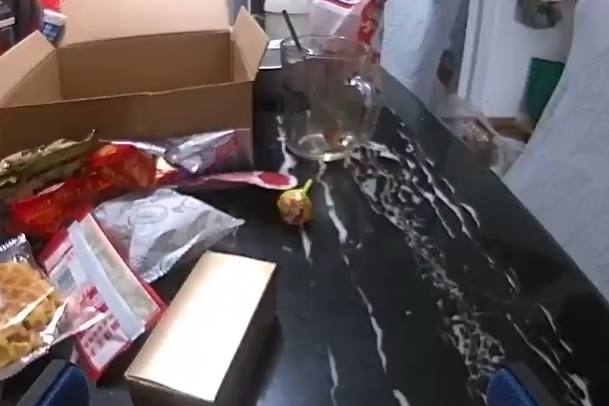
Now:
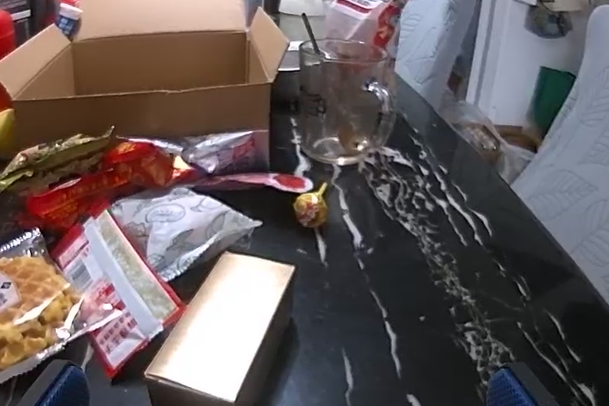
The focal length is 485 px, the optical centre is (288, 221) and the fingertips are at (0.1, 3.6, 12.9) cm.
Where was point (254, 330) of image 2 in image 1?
[235, 329]
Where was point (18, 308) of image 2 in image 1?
[3, 313]
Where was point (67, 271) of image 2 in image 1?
[53, 275]
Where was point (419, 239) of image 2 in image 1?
[405, 233]
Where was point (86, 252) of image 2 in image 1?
[70, 256]
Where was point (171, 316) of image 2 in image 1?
[153, 318]
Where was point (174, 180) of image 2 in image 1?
[157, 181]
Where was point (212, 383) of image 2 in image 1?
[191, 384]
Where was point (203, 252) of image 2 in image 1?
[185, 252]
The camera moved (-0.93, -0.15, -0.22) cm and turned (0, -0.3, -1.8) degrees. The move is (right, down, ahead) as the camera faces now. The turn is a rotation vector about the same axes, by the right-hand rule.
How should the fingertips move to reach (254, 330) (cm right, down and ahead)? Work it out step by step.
Match in image 1: (235, 329)
Lens distortion: small
Corrected for the turn = (235, 329) rotated by (0, 0.3, 1.8) degrees = (234, 327)
Disparity in x = 234 − 254 = -20 px
Pixels from centre = 234 − 288 = -54 px
Depth = (focal length × move right − pixels from centre × move ahead) / disparity = (485 × (-0.93) − (-54) × (-0.22)) / (-20) = (-451.05 − 11.88) / (-20) = -462.93 / (-20) = 23.1 cm
Right of the camera = (x − centre x) × depth / focal length = (254 − 288) × 23.1 / 485 = -1.6 cm
Down from the camera = (y − centre y) × depth / focal length = (330 − 221) × 23.1 / 485 = 5.2 cm
Offset = (right, down, depth) − fingertips = (-1.6, 5.2, 23.1) − (0.1, 3.6, 12.9) = (-1.7, 1.6, 10.2) cm
Between the fingers? no
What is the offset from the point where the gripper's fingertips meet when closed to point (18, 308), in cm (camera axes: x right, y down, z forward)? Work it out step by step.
Match in image 1: (3, 313)
Lens distortion: too large to triangulate
Depth by eye ≈ 24.3 cm
Right of the camera ≈ -15.4 cm
Down from the camera ≈ 5.0 cm
Offset = (right, down, depth) − fingertips = (-15.4, 5.0, 24.3) − (0.1, 3.6, 12.9) = (-15.5, 1.4, 11.4) cm
Between the fingers? no
